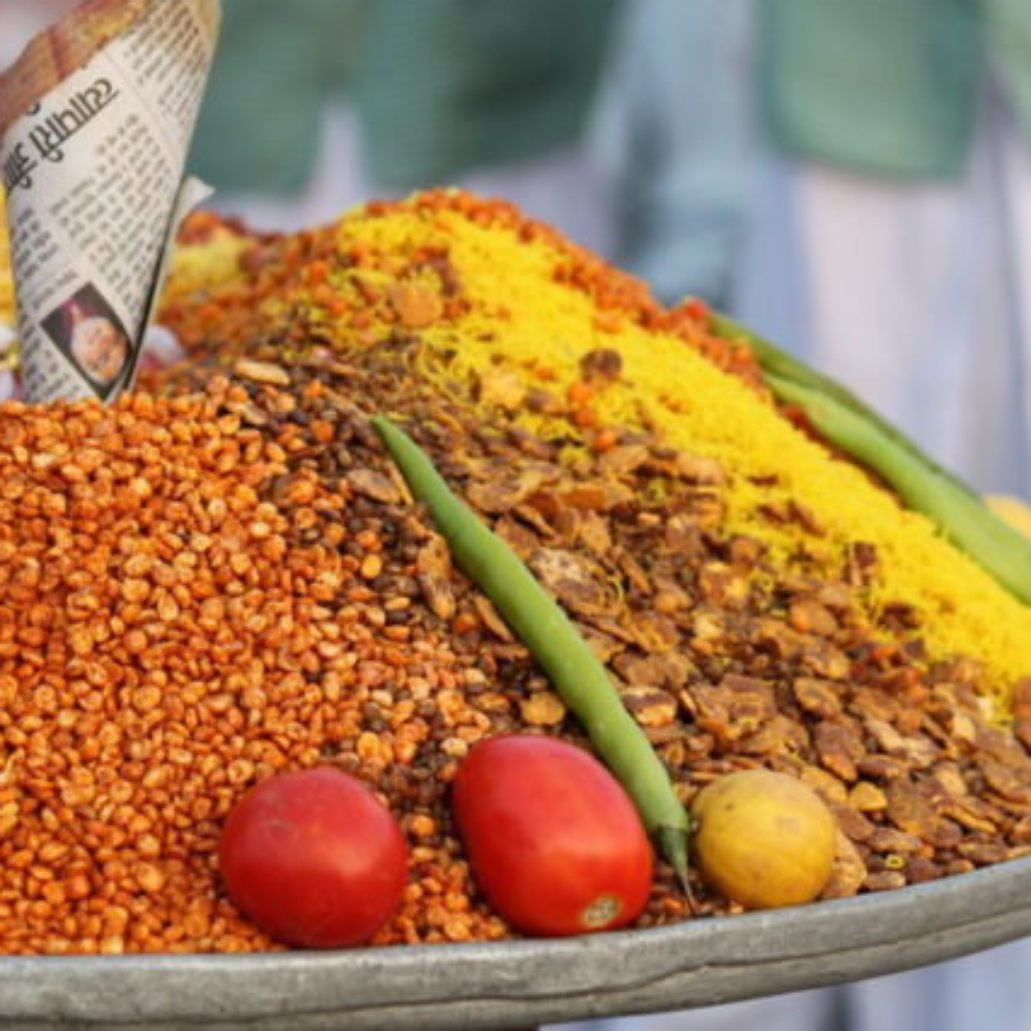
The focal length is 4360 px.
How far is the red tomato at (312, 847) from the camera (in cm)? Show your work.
Opposite edges: (217, 858), (408, 858)
Actual size ≈ 5.3 cm
Size in pixels = 408 − 217 = 191 px
Distance = focal length × actual size / size in pixels = 4360 × 5.3 / 191 = 121.0 cm
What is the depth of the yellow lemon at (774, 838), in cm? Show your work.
Opposite edges: (692, 838), (839, 838)
Actual size ≈ 4.2 cm
Size in pixels = 839 − 692 = 147 px
Distance = focal length × actual size / size in pixels = 4360 × 4.2 / 147 = 124.6 cm
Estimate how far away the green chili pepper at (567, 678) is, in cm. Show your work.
Opposite edges: (376, 416), (688, 863)
Actual size ≈ 16.3 cm
Size in pixels = √((688 − 376)² + (863 − 416)²) = 545 px
Distance = focal length × actual size / size in pixels = 4360 × 16.3 / 545 = 130.4 cm
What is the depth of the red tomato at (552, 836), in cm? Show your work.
Opposite edges: (549, 737), (549, 938)
Actual size ≈ 5.7 cm
Size in pixels = 938 − 737 = 201 px
Distance = focal length × actual size / size in pixels = 4360 × 5.7 / 201 = 123.6 cm
